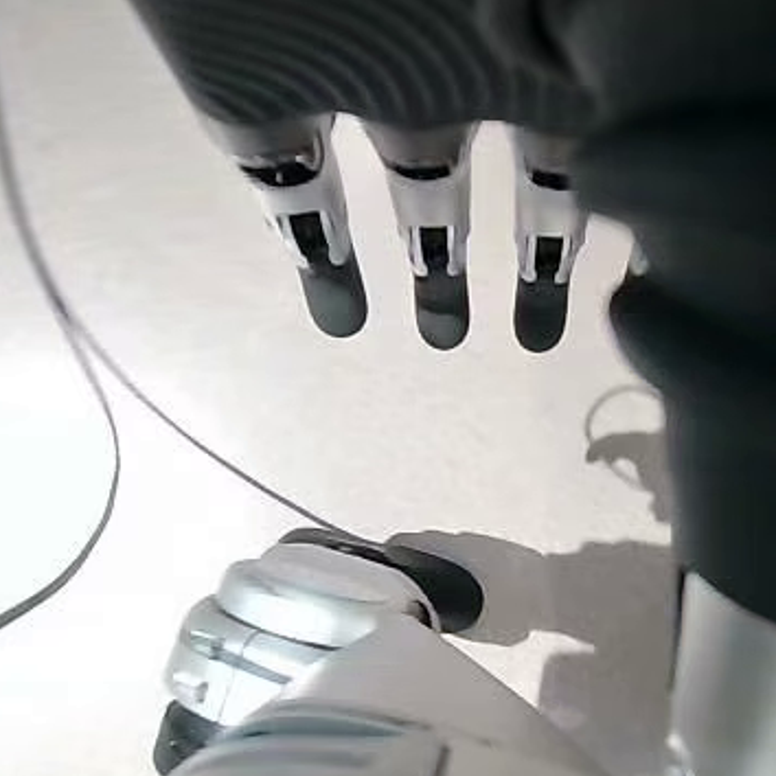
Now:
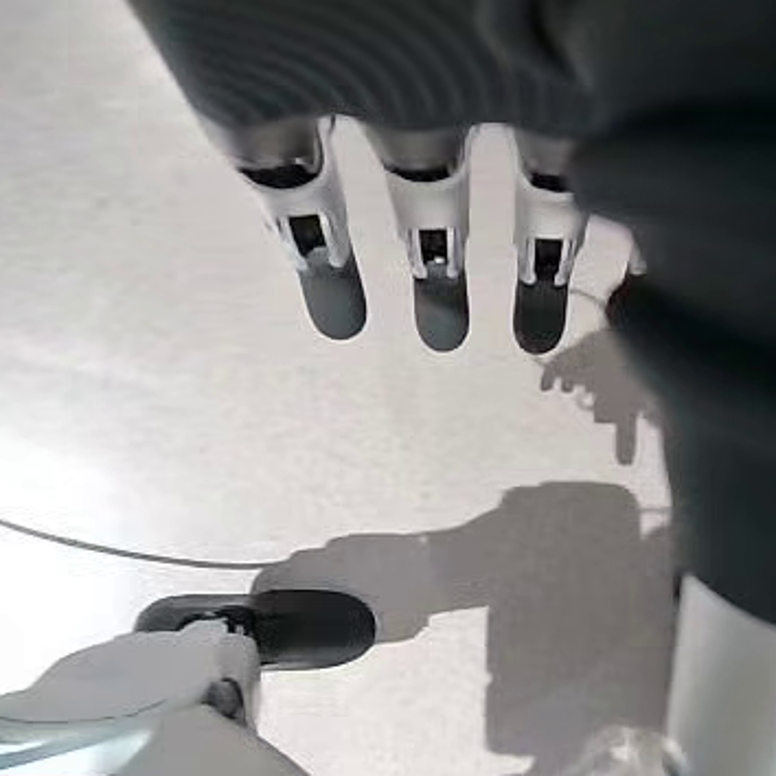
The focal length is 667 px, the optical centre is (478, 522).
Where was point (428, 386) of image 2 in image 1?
[581, 394]
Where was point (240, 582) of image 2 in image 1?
[373, 531]
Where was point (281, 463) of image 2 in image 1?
[434, 434]
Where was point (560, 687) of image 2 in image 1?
[644, 710]
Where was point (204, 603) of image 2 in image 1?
[340, 542]
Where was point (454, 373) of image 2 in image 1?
[608, 387]
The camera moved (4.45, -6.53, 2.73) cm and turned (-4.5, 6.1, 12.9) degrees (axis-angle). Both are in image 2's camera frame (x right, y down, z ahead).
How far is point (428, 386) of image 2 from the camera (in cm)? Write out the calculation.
Same point in image 1: (581, 394)
Lens distortion: small
Without the rotation = (581, 394) rotated by (4.5, -6.1, -12.9) degrees = (474, 328)
Shift in y = 328 − 386 = -58 px
Pixels from centre = 328 − 522 = -194 px
Depth = (focal length × move down − pixels from centre × move ahead) / shift = (667 × (-6.53) − (-194) × 2.73) / (-58) = (-4355.51 − (-529.62)) / (-58) = -3825.89 / (-58) = 66.0 cm
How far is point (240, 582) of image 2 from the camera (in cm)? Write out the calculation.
Same point in image 1: (373, 531)
Lens distortion: small
Without the rotation = (373, 531) rotated by (4.5, -6.1, -12.9) degrees = (298, 510)
Shift in y = 510 − 582 = -72 px
Pixels from centre = 510 − 522 = -12 px
Depth = (focal length × move down − pixels from centre × move ahead) / shift = (667 × (-6.53) − (-12) × 2.73) / (-72) = (-4355.51 − (-32.76)) / (-72) = -4322.75 / (-72) = 60.0 cm
